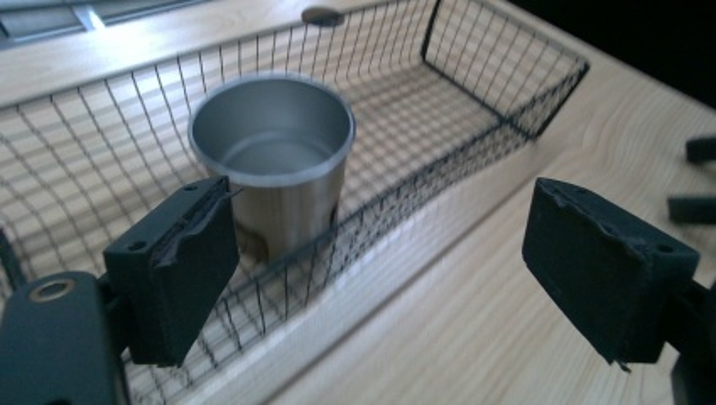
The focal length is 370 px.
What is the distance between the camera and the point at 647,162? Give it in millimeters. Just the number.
333

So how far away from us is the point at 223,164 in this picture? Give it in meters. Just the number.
0.204

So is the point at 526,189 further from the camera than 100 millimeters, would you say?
yes

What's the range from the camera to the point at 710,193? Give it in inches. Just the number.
12.6

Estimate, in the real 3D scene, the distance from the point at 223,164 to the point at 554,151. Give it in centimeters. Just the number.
27.8

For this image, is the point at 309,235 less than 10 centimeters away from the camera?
no

